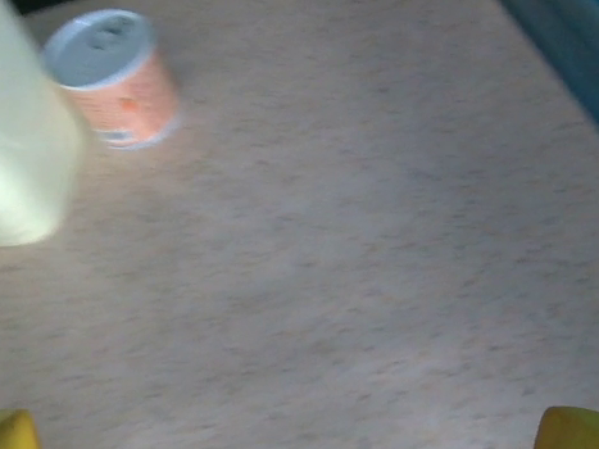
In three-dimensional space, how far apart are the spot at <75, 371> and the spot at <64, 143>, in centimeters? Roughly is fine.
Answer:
roughly 16 centimeters
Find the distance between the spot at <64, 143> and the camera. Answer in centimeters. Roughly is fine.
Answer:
35 centimeters from the camera.
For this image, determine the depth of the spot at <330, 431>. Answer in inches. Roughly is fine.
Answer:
10 inches from the camera.
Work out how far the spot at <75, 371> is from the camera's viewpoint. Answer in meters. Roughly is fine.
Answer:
It's about 0.28 meters away.
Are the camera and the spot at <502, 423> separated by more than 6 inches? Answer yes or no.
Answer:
Yes.
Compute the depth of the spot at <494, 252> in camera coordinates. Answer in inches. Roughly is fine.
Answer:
Looks like 12 inches.
